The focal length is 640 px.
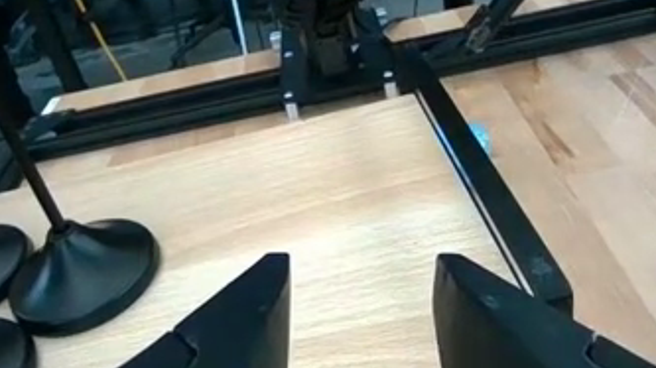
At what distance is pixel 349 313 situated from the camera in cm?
25.0

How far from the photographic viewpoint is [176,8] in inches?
130.80

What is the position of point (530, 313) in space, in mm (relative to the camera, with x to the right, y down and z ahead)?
(26, 16, 82)

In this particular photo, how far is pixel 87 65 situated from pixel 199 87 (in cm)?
229.0

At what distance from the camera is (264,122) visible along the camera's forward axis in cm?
68.9

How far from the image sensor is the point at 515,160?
1.845ft

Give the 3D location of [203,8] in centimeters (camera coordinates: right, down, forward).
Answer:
(-65.8, -92.4, 331.6)

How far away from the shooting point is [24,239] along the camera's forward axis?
31.6 centimetres

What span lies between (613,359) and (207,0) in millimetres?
3428

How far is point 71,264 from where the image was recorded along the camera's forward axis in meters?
0.27

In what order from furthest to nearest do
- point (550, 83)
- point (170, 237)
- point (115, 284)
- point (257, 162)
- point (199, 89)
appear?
point (199, 89)
point (550, 83)
point (257, 162)
point (170, 237)
point (115, 284)

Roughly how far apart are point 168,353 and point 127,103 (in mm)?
753

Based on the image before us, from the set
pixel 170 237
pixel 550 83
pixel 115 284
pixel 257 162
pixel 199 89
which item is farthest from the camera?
pixel 199 89

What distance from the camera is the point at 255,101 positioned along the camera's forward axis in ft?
2.33

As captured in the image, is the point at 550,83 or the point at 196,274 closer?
the point at 196,274

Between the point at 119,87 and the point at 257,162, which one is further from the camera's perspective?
the point at 119,87

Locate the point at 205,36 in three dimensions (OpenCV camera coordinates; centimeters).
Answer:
(-62.5, -75.1, 320.4)

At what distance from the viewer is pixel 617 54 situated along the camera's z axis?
683mm

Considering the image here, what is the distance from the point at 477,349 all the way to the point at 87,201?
1.012ft

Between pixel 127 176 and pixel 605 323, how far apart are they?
307 mm

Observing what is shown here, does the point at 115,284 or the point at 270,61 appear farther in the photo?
the point at 270,61

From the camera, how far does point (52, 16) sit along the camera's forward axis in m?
2.22

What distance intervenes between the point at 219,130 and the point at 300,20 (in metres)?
0.15
